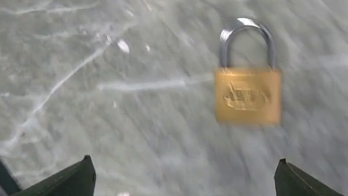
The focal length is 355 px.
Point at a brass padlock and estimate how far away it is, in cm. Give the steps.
Pixel: (247, 96)
Edges: (248, 17), (248, 124)
Apparent span = 124 - 17 = 107 px
Actual span ≈ 6.1 cm
Distance from the camera = focal length × actual span / apparent span = 355 × 6.1 / 107 = 20.2 cm
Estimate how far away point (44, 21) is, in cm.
21.9
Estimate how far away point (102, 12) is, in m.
0.21
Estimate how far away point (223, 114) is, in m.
0.21
